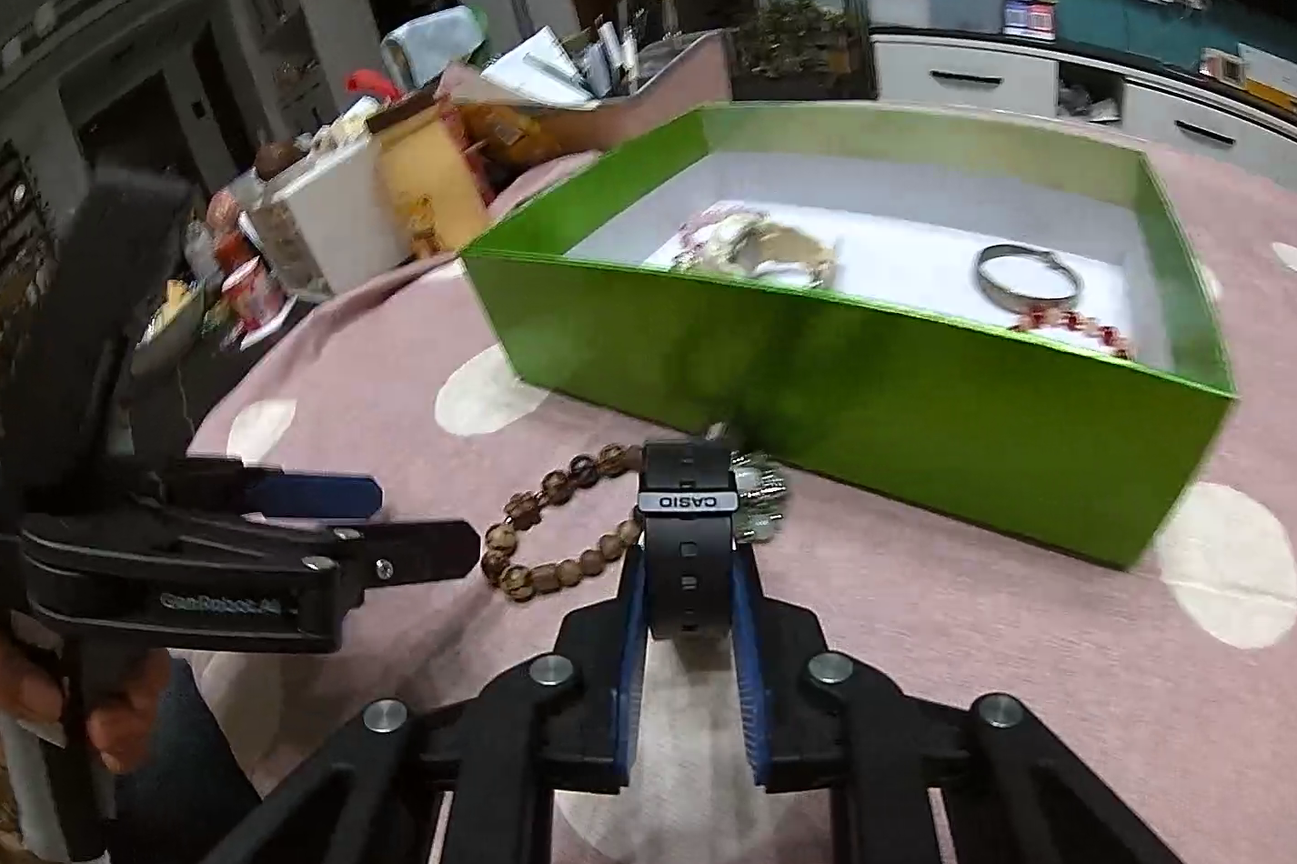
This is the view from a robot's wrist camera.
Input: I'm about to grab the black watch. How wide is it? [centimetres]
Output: 1.7 cm.
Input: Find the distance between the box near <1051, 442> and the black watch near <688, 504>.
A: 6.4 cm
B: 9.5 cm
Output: B
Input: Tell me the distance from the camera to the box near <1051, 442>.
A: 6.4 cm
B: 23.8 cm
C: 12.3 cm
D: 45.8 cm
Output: C
